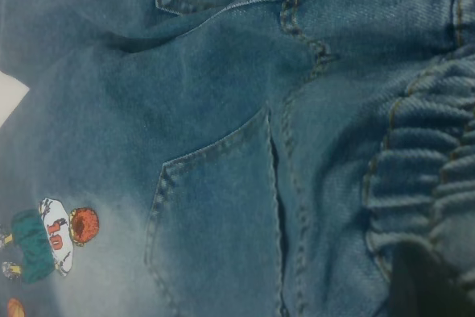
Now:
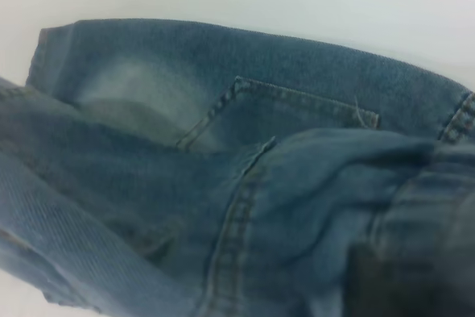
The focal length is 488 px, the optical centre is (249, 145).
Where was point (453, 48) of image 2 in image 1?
out of view
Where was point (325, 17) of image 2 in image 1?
out of view
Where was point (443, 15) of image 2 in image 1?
out of view
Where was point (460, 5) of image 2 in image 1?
out of view
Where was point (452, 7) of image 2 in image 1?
out of view
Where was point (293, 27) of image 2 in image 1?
out of view
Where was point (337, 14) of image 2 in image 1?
out of view
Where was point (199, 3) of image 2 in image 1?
out of view
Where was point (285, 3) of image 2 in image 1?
out of view
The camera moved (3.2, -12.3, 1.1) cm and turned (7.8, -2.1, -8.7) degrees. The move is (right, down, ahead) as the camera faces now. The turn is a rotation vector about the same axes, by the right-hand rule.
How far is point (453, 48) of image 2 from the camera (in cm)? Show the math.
In image 1: out of view, so can't triangulate
Depth by eye ≈ 28.7 cm
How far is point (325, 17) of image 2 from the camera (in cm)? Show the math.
In image 1: out of view, so can't triangulate
Depth by eye ≈ 35.1 cm
